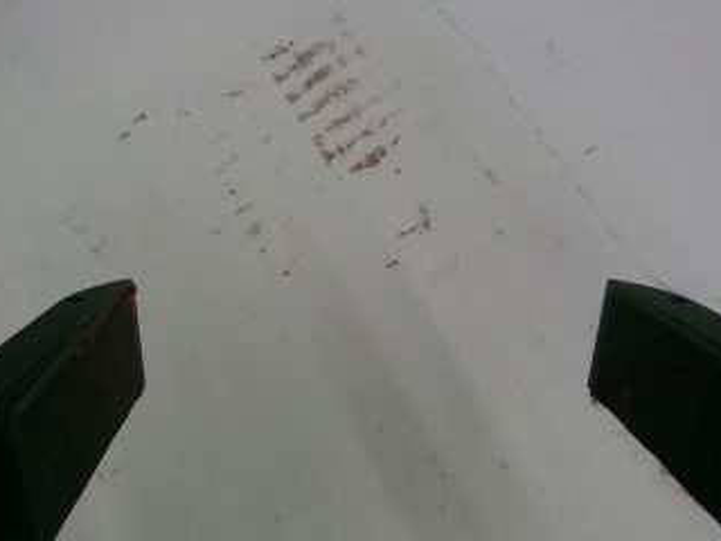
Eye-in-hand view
### distance camera pixel x=496, y=291
0.222 meters

### In this picture, how far from the camera is pixel x=165, y=436?
0.218 meters

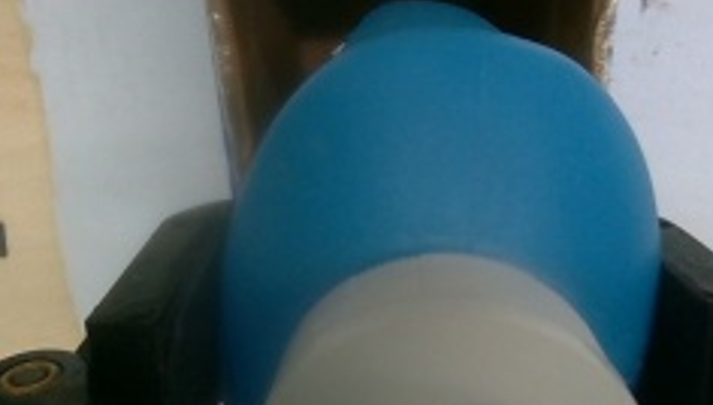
### distance camera pixel x=1, y=394
0.065 meters

### In this picture, how far from the camera is pixel x=37, y=170?
0.381 meters

